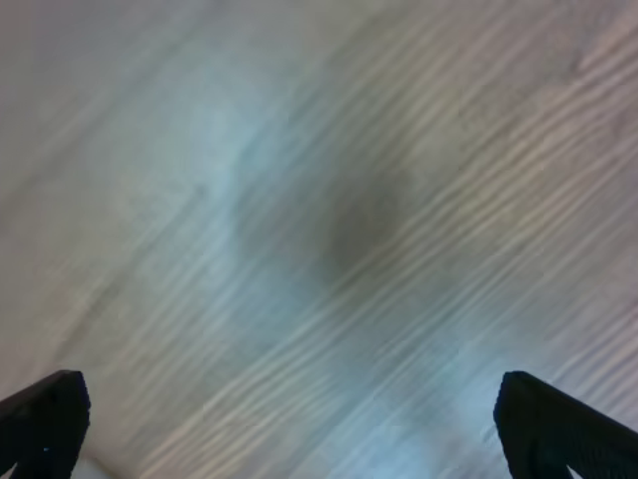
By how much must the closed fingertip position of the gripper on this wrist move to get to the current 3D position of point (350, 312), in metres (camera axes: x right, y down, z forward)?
(0.031, 0.020, 0.232)

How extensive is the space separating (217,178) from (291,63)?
9.8 centimetres

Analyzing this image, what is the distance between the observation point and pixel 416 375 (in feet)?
1.10

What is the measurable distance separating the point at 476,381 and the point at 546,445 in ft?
0.91

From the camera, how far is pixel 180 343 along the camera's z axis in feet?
1.06

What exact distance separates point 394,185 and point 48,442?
27.2 cm

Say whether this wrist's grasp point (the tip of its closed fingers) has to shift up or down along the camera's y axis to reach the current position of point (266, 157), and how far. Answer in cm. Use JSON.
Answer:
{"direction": "up", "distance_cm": 9.4}

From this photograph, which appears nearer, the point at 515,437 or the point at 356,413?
the point at 515,437

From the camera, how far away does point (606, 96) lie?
1.042 feet

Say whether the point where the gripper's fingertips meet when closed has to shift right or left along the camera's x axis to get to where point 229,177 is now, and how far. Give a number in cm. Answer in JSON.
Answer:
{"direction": "left", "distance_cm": 5.8}

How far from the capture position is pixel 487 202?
322mm

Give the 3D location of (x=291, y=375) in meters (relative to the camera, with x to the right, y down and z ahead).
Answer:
(-0.021, 0.104, 0.330)

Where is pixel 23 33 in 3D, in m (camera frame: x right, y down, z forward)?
(-0.214, -0.149, 0.292)

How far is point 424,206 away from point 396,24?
0.423 feet

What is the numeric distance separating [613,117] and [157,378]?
15.17 inches

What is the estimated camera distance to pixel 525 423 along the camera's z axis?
0.285 ft

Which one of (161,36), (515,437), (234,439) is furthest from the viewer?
(234,439)

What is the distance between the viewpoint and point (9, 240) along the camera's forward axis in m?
0.31

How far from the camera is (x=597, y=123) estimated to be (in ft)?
1.05

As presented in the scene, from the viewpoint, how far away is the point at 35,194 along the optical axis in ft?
1.00

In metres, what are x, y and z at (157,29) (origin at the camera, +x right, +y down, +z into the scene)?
(-0.115, -0.149, 0.296)

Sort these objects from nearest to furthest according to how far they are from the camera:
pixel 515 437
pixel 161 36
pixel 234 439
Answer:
pixel 515 437 → pixel 161 36 → pixel 234 439

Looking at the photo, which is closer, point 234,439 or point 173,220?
point 173,220

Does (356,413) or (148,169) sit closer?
(148,169)

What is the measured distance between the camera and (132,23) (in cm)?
29.4

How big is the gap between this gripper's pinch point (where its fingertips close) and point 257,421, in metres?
0.27

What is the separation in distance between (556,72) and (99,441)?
1.444 feet
